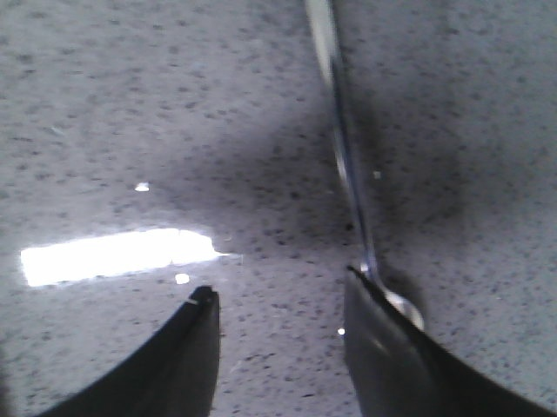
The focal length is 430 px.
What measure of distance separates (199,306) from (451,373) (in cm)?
5.4

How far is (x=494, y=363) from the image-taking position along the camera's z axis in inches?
7.60

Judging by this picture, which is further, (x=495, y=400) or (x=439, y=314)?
(x=439, y=314)

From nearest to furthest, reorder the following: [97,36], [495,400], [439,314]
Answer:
1. [495,400]
2. [97,36]
3. [439,314]

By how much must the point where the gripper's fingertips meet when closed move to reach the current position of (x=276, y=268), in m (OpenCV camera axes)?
(-0.003, -0.002, 0.067)

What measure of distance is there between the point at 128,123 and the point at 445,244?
0.460 feet

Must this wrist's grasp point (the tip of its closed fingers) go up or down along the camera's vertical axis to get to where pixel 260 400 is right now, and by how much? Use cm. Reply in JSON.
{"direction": "down", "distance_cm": 5.8}

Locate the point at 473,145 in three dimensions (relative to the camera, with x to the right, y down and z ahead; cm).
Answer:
(8.1, -2.2, 17.6)

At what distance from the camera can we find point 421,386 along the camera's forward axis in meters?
0.068

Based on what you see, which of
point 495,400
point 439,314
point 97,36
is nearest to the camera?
point 495,400

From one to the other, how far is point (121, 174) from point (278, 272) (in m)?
0.077

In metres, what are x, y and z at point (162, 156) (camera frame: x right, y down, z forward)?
(-0.046, -0.017, 0.174)

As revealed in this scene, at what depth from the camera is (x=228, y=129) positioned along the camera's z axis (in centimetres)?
17.3

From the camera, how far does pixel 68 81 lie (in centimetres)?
16.9

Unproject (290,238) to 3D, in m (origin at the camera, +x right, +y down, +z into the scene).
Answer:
(0.006, 0.017, 0.181)

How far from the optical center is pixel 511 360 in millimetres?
193

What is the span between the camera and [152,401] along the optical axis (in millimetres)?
66

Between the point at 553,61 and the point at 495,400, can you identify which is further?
the point at 553,61

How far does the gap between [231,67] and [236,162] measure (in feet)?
0.123

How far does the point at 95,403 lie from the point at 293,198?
0.122 m

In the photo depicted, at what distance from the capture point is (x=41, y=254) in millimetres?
180

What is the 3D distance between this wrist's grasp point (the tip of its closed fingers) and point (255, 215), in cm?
6.8

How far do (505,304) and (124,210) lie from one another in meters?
0.168

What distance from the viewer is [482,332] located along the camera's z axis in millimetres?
190

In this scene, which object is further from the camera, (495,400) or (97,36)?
(97,36)

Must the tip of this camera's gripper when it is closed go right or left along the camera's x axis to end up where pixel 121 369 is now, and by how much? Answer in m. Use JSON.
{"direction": "left", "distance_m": 0.030}

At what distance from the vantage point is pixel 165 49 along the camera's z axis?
6.59 inches
